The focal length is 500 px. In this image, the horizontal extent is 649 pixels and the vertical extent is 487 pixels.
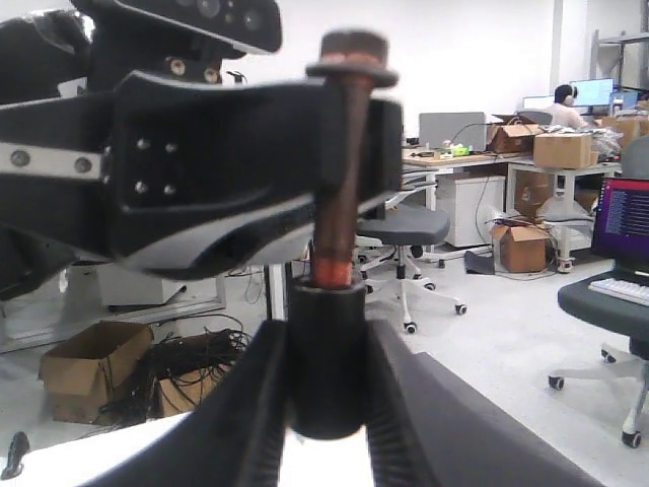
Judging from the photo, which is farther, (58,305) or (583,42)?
(583,42)

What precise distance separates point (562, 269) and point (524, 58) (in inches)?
98.53

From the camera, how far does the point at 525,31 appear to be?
4.64 m

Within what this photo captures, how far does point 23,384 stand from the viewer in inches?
84.64

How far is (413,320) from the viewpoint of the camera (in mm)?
2525

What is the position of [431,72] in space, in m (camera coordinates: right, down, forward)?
(0.946, -1.319, 4.466)

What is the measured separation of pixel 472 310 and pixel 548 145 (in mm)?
1134

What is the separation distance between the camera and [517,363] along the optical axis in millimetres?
2074

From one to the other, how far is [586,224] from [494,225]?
1007mm

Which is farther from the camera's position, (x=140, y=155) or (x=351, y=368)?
(x=140, y=155)

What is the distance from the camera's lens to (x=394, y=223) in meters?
2.56

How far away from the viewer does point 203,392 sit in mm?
1760

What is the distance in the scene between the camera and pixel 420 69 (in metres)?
4.43

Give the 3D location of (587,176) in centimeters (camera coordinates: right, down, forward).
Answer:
(169.1, -28.3, 323.5)

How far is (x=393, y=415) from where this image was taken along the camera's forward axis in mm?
84

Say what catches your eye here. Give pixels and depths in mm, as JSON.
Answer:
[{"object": "held sleeve", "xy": [328, 387], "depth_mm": 103}]

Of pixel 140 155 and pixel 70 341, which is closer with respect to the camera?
pixel 140 155

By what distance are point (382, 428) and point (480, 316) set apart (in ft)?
8.55
